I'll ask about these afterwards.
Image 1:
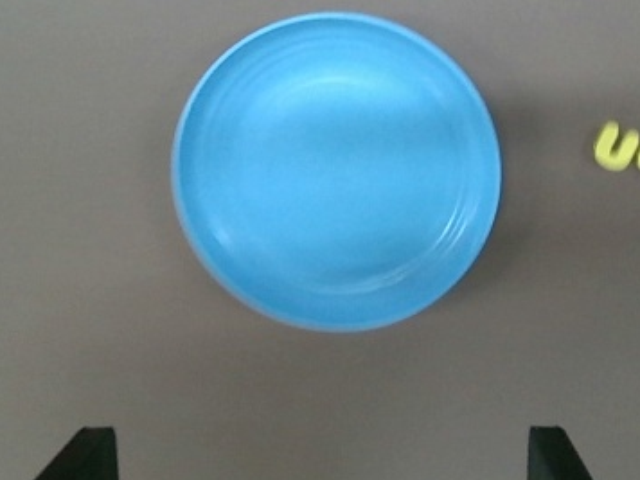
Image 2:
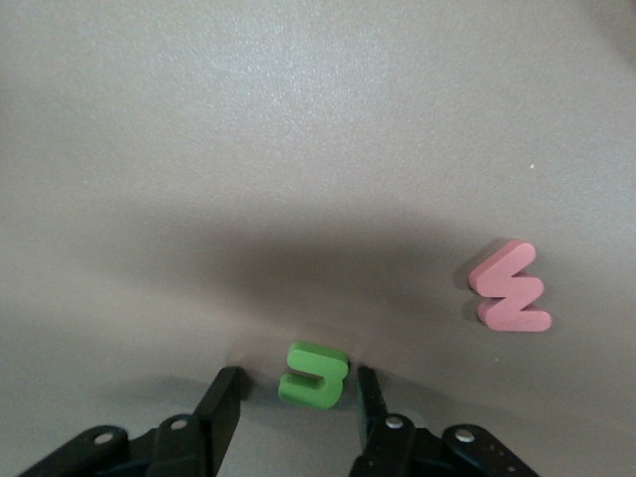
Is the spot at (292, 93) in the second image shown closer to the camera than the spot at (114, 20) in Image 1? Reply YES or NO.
YES
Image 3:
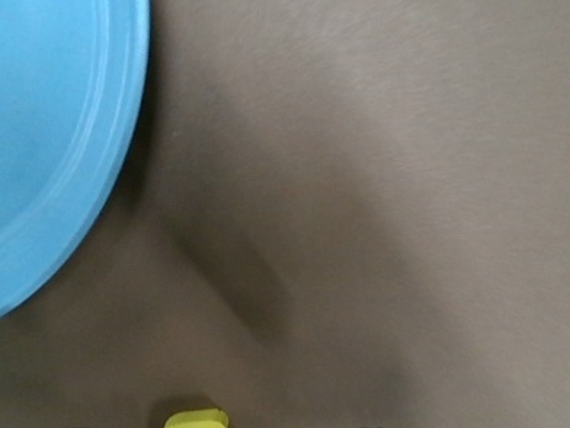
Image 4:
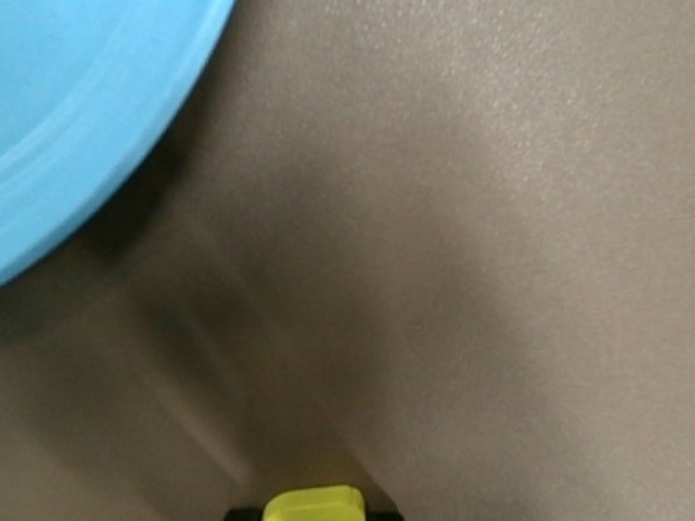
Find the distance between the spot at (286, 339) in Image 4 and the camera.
5.7 in
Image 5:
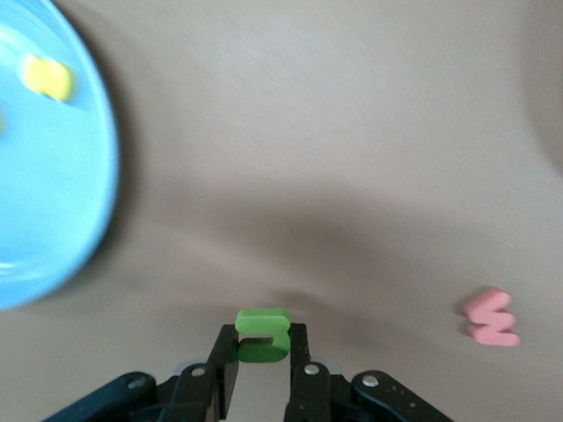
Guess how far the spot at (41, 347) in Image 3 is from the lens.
7.2 in
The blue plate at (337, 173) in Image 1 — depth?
17.1 in
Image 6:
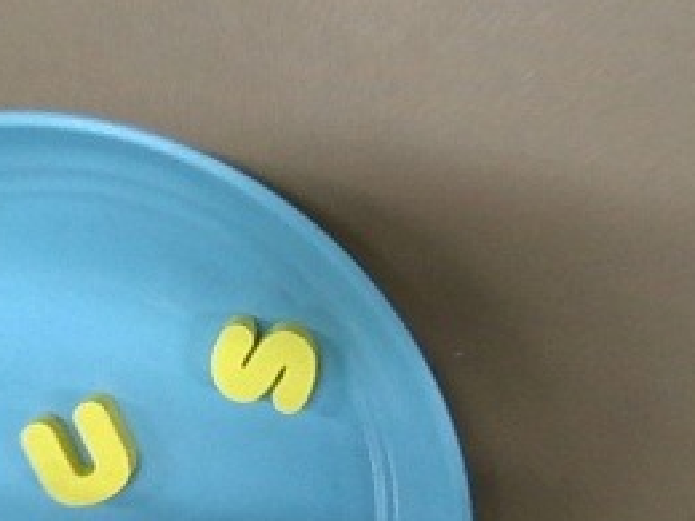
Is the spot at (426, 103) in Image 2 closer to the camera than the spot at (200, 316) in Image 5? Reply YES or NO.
YES
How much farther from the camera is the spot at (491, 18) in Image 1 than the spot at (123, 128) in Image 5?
8.0 in
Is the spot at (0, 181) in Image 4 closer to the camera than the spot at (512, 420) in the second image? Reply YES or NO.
YES
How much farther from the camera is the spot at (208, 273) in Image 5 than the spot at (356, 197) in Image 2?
2.8 in
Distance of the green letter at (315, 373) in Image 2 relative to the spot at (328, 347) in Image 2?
0.4 in
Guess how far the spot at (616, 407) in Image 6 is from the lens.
9.7 in
